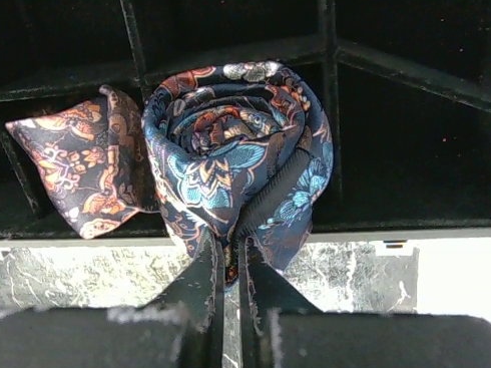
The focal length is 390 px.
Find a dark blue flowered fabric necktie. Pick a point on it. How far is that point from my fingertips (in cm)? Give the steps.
Where the fingertips would meet: pixel (231, 237), depth ≈ 14.9 cm
Dark blue flowered fabric necktie: pixel (224, 135), depth ≈ 13.8 cm
Ahead = object depth − fingertip depth = 13.8 − 14.9 = -1.1 cm
Right of the fingertips ≈ -0.2 cm
Down from the fingertips ≈ -3.7 cm
Distance = √(ahead² + right² + down²) = √((-1.1)² + (-0.2)² + (-3.7)²) = 3.9 cm
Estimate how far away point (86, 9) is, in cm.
22.4
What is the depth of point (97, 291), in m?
0.33
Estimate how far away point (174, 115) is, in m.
0.15
